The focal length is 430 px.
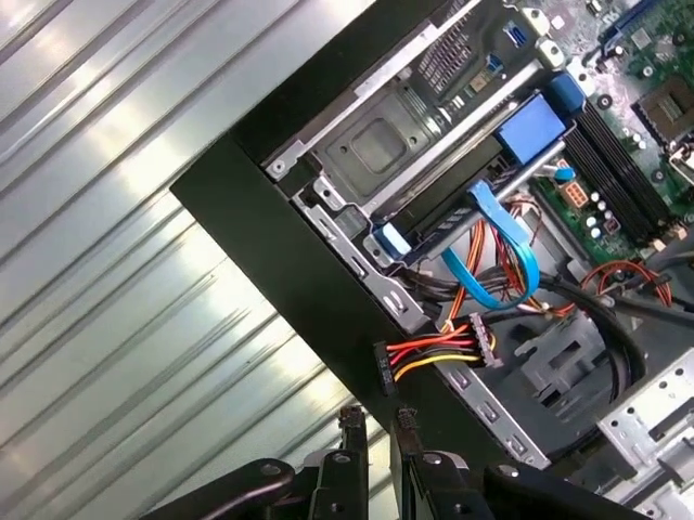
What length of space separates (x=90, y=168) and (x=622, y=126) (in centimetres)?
43.9

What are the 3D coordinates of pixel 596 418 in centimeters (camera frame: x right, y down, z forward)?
(12.7, 7.8, 21.4)

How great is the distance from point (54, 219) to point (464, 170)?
33.7cm

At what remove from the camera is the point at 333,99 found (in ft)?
0.598

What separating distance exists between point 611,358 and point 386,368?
0.559 feet

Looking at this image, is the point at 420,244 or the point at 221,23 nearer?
the point at 420,244

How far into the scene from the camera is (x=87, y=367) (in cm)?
36.9

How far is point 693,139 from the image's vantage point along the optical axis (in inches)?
13.60

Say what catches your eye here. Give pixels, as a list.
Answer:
- blue data cable (527, 260)

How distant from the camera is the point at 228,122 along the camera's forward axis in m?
0.352

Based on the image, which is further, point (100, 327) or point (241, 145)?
point (100, 327)

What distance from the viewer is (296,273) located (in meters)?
0.190

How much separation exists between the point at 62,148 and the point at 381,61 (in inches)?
11.84

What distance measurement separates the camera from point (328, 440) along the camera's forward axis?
385mm

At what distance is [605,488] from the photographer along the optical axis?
22.1cm

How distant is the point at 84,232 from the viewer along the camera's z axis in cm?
35.8

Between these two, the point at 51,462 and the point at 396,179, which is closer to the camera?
the point at 396,179

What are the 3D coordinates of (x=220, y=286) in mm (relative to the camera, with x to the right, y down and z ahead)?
(-108, 18, 366)
